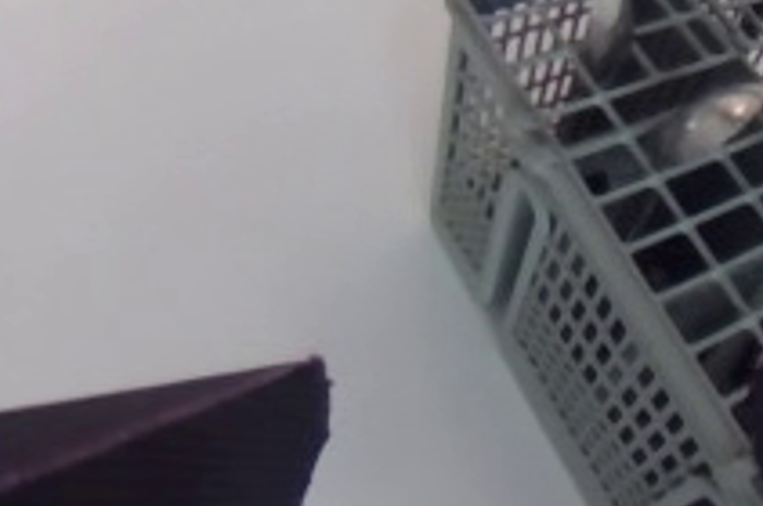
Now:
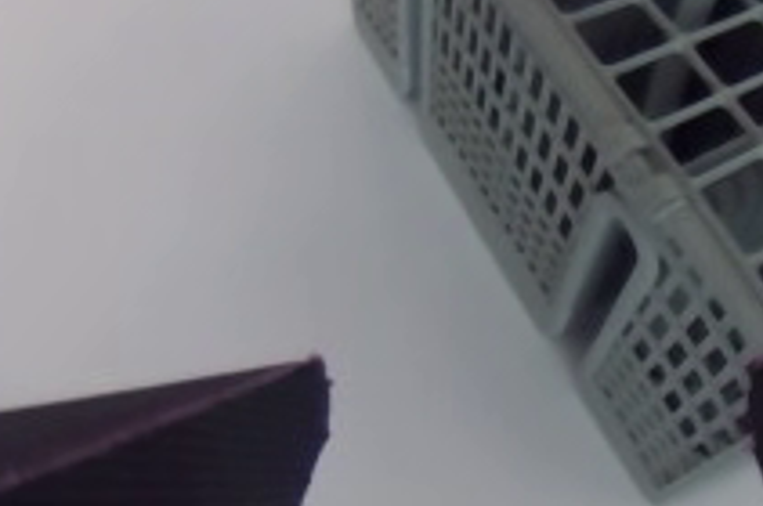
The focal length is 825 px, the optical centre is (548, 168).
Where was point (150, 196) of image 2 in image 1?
hidden
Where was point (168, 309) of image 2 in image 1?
hidden
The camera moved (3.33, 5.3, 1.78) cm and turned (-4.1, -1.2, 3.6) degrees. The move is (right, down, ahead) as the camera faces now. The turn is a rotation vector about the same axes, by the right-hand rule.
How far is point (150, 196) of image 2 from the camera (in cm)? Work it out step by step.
Same point in image 1: hidden, so can't triangulate
Estimated depth: about 25.6 cm
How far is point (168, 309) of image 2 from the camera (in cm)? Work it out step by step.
Same point in image 1: hidden, so can't triangulate
Estimated depth: about 23.7 cm
